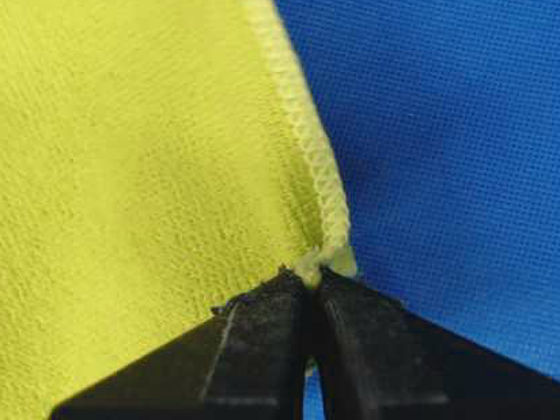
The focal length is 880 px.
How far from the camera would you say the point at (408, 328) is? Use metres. about 0.114 m
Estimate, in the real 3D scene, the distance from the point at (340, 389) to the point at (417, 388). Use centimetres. about 2.6 cm
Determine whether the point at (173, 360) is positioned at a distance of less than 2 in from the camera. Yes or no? no
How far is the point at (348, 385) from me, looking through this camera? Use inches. about 4.2 in
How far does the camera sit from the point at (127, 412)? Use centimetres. about 8.4 cm
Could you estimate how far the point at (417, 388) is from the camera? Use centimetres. about 9.2 cm
